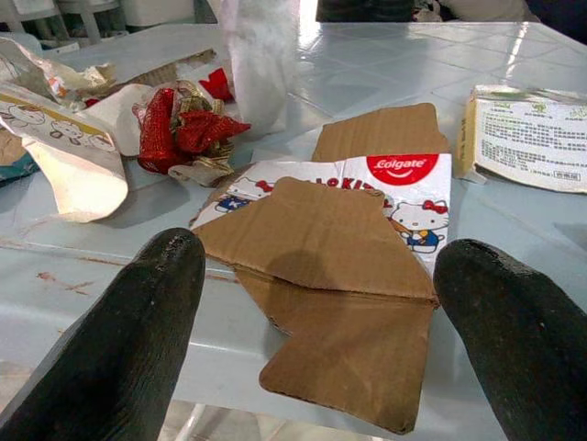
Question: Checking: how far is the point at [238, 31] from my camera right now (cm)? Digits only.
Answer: 24.3

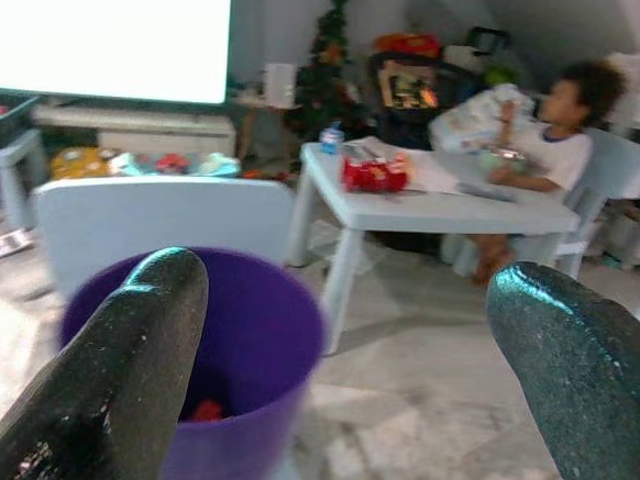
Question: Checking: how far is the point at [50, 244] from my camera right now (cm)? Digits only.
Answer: 60.1

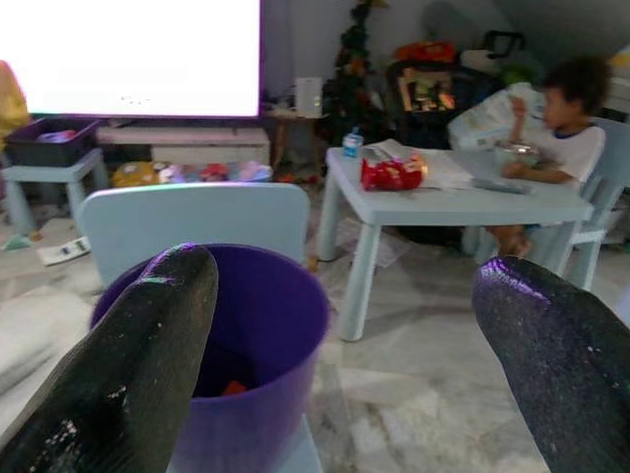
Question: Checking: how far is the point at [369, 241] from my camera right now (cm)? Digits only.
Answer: 107.4

